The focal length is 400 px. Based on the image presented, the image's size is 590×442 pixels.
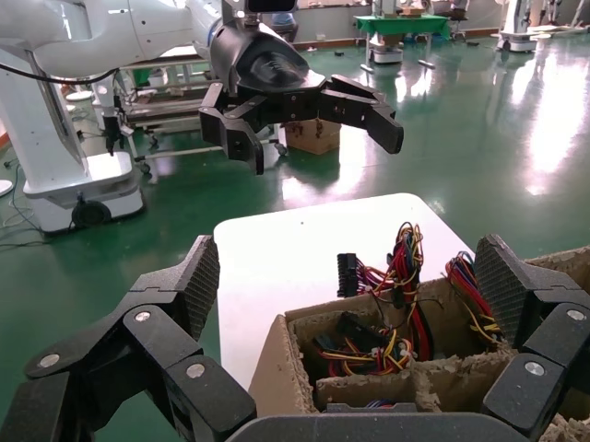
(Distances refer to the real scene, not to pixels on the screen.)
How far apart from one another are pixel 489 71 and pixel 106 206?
4765 millimetres

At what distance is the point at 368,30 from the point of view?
215.84 inches

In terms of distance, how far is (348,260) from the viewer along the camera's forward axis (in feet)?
1.456

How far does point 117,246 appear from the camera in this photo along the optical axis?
7.709ft

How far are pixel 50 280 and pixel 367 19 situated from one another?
4.988m

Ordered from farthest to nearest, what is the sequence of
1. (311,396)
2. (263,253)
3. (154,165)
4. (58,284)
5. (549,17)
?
(549,17) → (154,165) → (58,284) → (263,253) → (311,396)

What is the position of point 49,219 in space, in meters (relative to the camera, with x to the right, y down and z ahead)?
(-1.417, -0.007, 2.395)

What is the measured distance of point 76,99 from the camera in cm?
479.0

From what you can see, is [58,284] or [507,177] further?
[507,177]

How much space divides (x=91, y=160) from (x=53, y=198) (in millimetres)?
343

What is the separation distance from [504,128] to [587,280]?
3420 mm

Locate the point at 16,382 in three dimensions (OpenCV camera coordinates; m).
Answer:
(-1.078, 0.628, 1.601)

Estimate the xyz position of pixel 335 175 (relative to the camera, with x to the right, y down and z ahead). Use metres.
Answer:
(0.294, -0.328, 2.898)

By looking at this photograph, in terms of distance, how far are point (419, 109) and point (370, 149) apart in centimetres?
112.2

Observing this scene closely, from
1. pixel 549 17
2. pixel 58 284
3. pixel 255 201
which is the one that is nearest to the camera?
pixel 58 284

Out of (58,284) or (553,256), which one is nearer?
(553,256)

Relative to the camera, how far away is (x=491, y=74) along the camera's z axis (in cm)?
486.5

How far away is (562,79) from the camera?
176.93 inches

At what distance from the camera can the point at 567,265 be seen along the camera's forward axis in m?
0.451

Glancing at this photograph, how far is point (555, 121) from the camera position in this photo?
349.4 cm

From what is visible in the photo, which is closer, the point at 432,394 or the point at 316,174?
the point at 432,394

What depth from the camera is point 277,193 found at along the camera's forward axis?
2732 mm

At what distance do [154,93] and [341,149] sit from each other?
1.669m
